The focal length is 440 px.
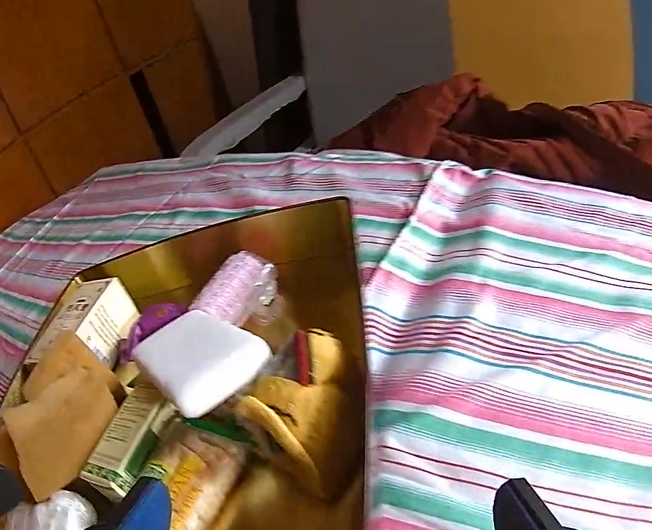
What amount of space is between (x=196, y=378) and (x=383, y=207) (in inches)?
10.17

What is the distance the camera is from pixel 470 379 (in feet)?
0.79

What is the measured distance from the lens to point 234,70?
4.753 ft

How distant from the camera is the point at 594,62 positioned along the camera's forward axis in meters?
0.70

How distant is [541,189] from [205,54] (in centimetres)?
136.6

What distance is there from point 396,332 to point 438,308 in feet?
0.11

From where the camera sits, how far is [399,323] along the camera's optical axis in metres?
0.30

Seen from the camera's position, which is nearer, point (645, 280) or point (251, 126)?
point (645, 280)

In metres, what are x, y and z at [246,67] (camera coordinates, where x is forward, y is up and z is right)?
(1.422, 0.712, -0.275)

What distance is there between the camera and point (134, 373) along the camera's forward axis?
12.28 inches

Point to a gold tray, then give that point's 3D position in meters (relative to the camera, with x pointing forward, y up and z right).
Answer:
(333, 258), at (0.362, 0.005, 0.006)

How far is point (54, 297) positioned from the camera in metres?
0.48

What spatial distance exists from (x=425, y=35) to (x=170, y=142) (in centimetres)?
82.9

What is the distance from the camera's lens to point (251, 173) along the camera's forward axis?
56.5cm

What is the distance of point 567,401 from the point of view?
216 mm

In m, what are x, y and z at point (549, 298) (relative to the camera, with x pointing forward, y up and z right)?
(0.282, -0.018, 0.159)

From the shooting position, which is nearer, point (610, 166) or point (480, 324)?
point (480, 324)

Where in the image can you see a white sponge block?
(202, 362)

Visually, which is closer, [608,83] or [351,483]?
[351,483]
